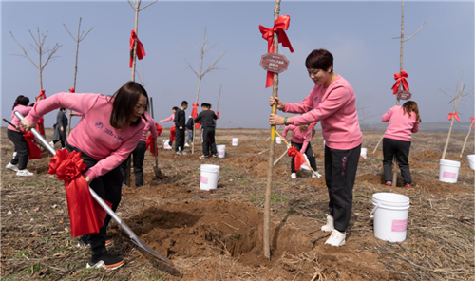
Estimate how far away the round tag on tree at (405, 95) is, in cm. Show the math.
Edges: (396, 94), (411, 95)
Actual size ≈ 31.5 cm
Apparent size = √((411 - 396)² + (95 - 94)²) = 15 px
Focal length ≈ 270 px
Distance from the camera = focal length × actual size / apparent size = 270 × 31.5 / 15 = 567.0 cm
